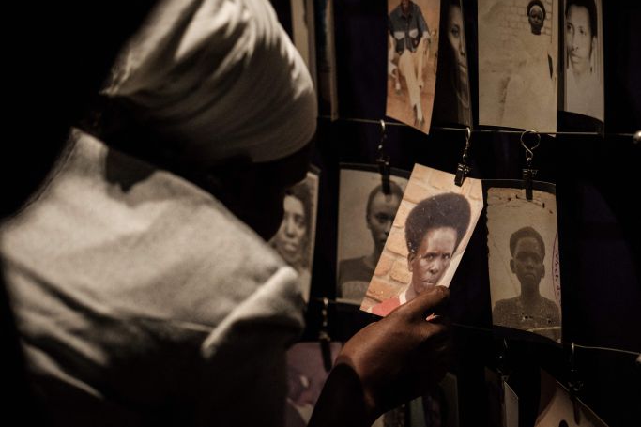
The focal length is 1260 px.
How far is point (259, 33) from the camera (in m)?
0.93
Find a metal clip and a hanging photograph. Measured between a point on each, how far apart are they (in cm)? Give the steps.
Metal clip: pixel (383, 160), depth ≈ 120.7 cm
Hanging photograph: pixel (411, 46), depth ≈ 114.1 cm
Difference in the image plane ≈ 10.5 cm
Depth difference = 120.7 - 114.1 = 6.6 cm
Distance = √(difference in the image plane² + depth difference²) = √(10.5² + 6.6²) = 12.4 cm
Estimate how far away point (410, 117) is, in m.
1.16
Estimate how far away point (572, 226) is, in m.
1.08
